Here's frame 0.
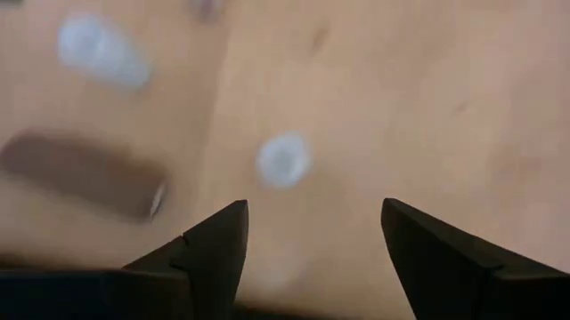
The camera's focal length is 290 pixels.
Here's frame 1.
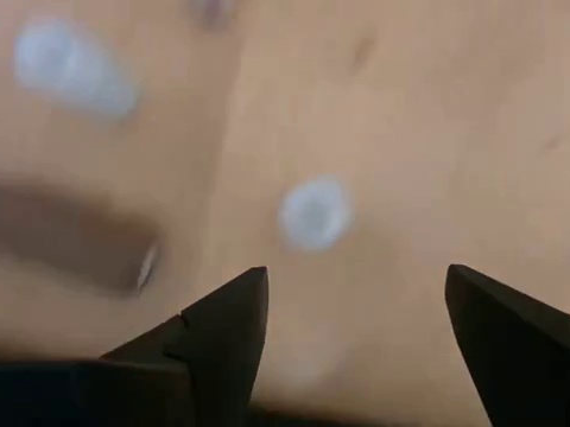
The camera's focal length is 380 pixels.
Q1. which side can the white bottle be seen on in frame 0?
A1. Left

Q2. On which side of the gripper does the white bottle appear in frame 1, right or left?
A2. Left

